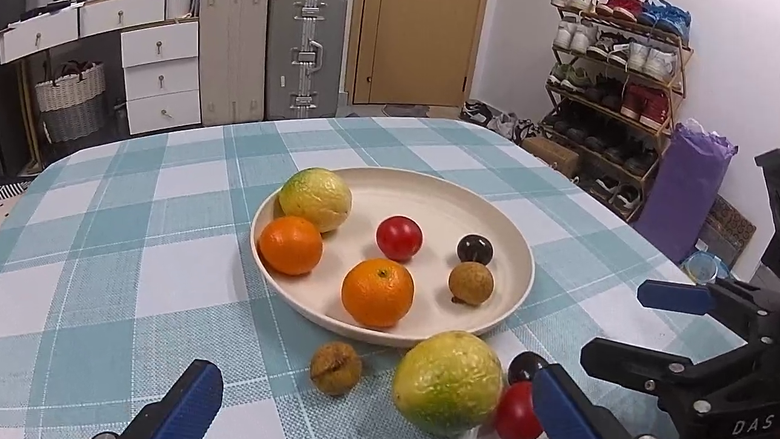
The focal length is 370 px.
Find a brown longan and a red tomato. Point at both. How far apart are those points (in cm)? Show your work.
Brown longan: pixel (334, 368), depth ≈ 17.8 cm
Red tomato: pixel (516, 416), depth ≈ 16.3 cm
Difference in the image plane ≈ 9.3 cm
Depth difference = 17.8 − 16.3 = 1.5 cm
Straight-line distance = √(difference in the image plane² + depth difference²) = √(9.3² + 1.5²) = 9.4 cm
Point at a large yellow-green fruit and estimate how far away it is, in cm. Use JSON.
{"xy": [448, 382], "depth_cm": 14.6}
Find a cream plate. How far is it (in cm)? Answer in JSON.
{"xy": [508, 240], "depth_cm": 30.3}
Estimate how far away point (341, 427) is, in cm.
17.7
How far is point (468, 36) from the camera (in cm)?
225.2
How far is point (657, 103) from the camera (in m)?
1.197
